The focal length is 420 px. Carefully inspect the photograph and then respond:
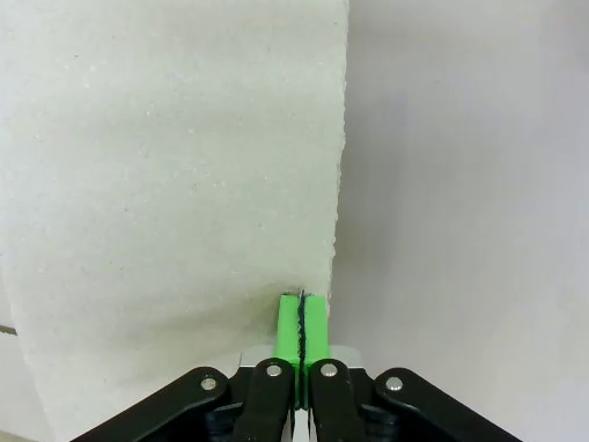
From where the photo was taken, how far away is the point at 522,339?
0.808 feet

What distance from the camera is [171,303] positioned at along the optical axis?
0.14m

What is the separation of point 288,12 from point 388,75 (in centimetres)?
9.7

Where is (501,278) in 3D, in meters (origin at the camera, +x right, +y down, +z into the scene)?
(0.125, 0.035, 0.231)

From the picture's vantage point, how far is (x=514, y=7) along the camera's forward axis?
0.18m

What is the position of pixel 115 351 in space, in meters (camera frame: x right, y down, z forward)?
(-0.066, 0.048, 0.140)

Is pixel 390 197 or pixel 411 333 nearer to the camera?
pixel 390 197

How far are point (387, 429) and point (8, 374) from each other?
0.29 meters

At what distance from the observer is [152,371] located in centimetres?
14.7

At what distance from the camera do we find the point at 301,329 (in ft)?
0.42

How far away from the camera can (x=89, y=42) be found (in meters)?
0.10

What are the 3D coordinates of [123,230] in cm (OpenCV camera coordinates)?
(-5.4, 0.3, 12.4)

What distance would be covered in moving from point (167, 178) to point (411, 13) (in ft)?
0.48

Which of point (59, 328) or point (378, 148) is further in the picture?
point (378, 148)

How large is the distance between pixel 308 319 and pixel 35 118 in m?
0.10

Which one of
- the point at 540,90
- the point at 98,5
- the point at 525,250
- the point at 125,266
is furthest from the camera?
the point at 525,250

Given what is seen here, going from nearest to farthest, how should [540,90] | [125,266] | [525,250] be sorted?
[125,266]
[540,90]
[525,250]

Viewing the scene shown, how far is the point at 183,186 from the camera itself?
0.12m

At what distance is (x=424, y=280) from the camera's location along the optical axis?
230 mm

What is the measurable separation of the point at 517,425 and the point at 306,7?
0.33 meters

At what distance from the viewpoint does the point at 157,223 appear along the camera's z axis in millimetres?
126

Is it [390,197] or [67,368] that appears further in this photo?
[390,197]

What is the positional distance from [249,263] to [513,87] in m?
0.17
